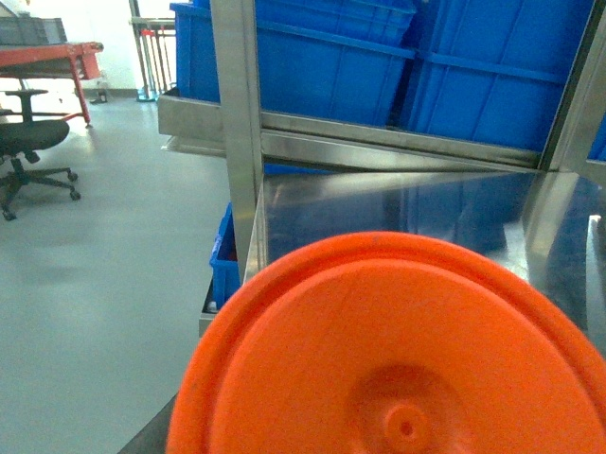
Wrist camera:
the orange disc @ [398, 349] further from lens than the surface at [298, 158]
(1) Yes
(2) No
(2)
the depth at the surface at [286, 272]?
(1) 82 millimetres
(2) 241 millimetres
(3) 141 millimetres
(1)
Which of the surface at [268, 337] and the surface at [558, 103] is the camera farther from?
(1) the surface at [558, 103]
(2) the surface at [268, 337]
(1)
Depth of the surface at [371, 72] from the viewer?
(1) 465 millimetres
(2) 169 millimetres
(3) 280 millimetres
(4) 770 millimetres
(4)
In this picture, how far from the camera is the surface at [318, 344]?
(1) 41 millimetres
(2) 77 millimetres
(2)
